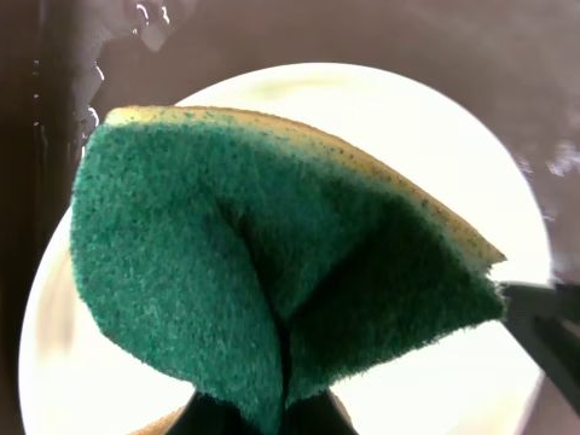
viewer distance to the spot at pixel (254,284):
7 cm
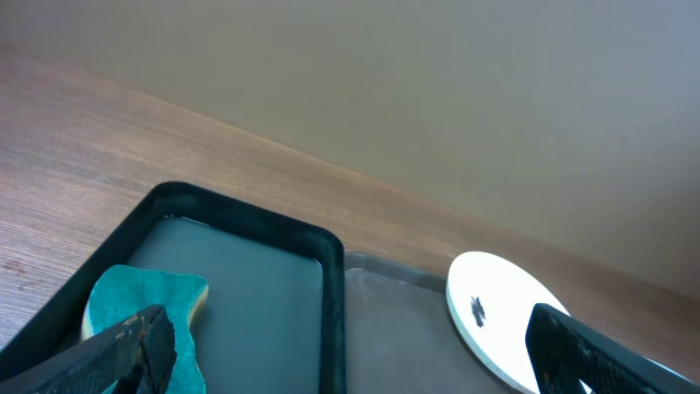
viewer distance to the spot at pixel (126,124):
46 cm
